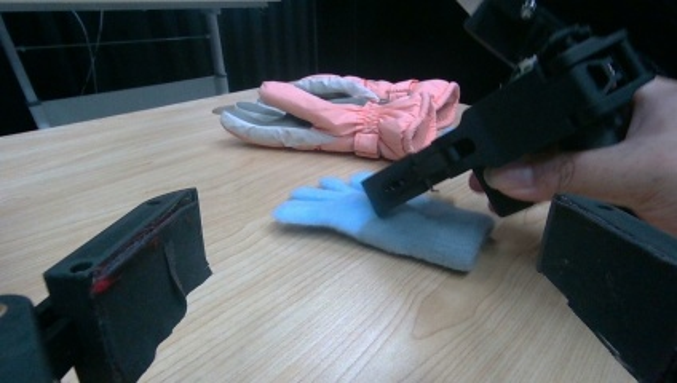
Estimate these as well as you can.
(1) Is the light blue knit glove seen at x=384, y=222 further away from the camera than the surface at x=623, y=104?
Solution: Yes
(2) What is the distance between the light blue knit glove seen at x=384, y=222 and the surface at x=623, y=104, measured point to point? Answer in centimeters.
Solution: Around 12.6 centimeters.
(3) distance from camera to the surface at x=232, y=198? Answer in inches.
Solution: Depth: 10.4 inches.
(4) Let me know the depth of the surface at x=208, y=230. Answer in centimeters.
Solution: I'd say 22.8 centimeters.
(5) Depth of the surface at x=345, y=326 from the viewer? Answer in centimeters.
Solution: I'd say 16.1 centimeters.
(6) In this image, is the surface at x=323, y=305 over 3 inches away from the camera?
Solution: Yes
